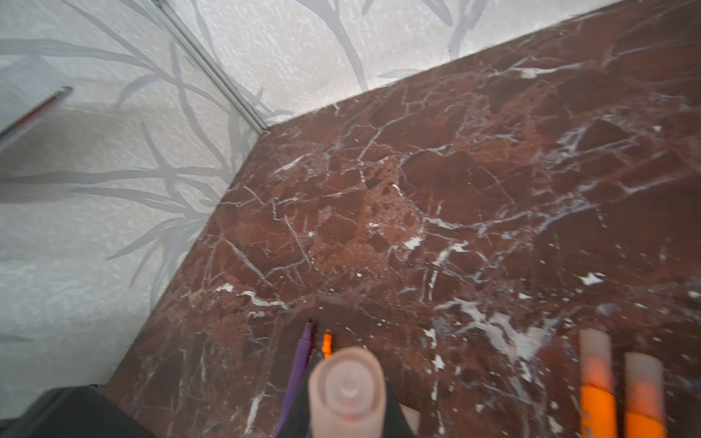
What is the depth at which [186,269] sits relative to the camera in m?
0.56

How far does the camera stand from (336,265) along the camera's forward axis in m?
0.35

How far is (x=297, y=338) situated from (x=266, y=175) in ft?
1.31

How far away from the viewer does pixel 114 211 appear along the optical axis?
0.54m

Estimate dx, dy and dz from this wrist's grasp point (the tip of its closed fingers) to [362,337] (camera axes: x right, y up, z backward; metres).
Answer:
(0.024, -0.071, -0.181)

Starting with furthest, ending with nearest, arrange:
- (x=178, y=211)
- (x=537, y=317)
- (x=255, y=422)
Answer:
1. (x=178, y=211)
2. (x=255, y=422)
3. (x=537, y=317)

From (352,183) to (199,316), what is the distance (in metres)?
0.35

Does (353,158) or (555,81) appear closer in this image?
(555,81)

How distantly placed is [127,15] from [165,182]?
1.164 ft

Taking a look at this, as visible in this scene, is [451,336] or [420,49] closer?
[451,336]

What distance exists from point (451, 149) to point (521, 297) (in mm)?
208

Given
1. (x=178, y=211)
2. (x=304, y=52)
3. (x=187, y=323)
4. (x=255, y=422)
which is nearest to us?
(x=255, y=422)

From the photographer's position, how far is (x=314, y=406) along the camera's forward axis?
0.07 m

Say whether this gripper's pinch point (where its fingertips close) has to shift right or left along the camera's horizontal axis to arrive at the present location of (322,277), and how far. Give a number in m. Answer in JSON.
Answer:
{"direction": "left", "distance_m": 0.026}

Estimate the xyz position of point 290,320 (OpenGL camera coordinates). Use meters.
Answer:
(-0.070, -0.127, -0.337)

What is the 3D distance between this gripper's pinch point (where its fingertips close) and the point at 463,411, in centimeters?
17.4

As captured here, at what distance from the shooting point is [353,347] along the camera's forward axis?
0.27 meters

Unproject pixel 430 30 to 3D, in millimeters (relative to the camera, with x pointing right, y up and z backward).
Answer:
(172, 343, -473)

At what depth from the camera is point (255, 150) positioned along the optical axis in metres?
0.73

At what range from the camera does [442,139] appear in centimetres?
37.1

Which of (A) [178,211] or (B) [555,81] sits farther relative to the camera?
(A) [178,211]

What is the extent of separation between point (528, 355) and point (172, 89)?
2.743 feet

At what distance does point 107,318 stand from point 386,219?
623mm

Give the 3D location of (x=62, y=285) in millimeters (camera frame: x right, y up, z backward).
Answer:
(-539, -117, -477)

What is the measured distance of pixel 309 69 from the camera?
618 millimetres

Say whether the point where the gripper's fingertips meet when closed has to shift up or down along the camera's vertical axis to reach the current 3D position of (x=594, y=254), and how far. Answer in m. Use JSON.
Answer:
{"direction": "up", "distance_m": 0.024}

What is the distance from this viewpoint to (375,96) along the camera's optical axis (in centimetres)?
54.3
